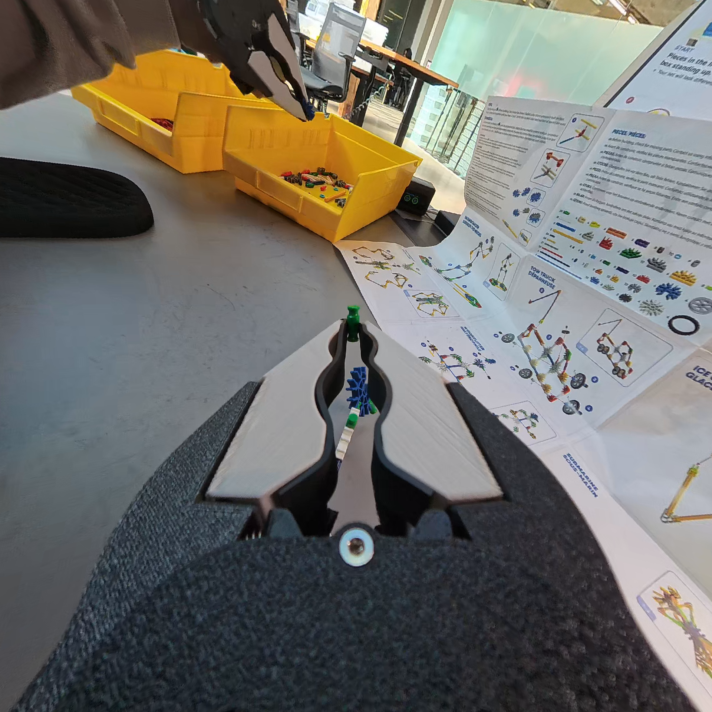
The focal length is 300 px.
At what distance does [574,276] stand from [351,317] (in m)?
0.314

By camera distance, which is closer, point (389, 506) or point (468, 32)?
point (389, 506)

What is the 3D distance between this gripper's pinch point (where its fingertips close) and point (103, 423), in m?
0.174

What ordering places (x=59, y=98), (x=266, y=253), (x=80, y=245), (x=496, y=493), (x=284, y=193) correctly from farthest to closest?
(x=59, y=98) → (x=284, y=193) → (x=266, y=253) → (x=80, y=245) → (x=496, y=493)

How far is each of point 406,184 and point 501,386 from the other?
447mm

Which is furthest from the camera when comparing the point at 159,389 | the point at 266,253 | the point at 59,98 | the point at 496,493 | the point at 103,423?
the point at 59,98

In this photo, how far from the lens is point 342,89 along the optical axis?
118.09 inches

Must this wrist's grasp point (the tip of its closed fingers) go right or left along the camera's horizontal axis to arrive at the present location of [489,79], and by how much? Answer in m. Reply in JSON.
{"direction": "right", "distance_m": 1.850}

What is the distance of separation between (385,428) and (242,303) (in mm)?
263

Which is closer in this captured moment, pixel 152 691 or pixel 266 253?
pixel 152 691

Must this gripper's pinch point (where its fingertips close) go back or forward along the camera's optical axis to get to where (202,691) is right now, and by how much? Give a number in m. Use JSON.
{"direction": "back", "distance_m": 0.115}

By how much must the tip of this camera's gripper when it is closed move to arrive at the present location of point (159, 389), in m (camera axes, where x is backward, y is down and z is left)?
(-0.063, 0.038, 0.142)

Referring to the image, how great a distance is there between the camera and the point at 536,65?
3602 mm

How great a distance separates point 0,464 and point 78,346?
0.088 m

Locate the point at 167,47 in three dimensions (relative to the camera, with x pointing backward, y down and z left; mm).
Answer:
(-338, -349, 213)

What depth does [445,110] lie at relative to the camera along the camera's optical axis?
4964 mm

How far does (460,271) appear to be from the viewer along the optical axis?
49.1 centimetres

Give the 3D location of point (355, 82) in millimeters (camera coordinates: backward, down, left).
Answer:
(-3621, -3319, 11)

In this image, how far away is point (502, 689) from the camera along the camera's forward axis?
0.038 metres

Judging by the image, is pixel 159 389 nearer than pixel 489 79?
Yes

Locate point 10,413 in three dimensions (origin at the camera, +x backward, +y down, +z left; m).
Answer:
(-0.177, 0.034, 0.205)

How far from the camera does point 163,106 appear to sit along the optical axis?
0.542 meters

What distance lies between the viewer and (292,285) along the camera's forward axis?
34.8 centimetres

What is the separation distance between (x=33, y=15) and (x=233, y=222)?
0.222 metres

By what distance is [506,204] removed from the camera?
39.8 cm

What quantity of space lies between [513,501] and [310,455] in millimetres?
46

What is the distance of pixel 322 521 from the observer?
189mm
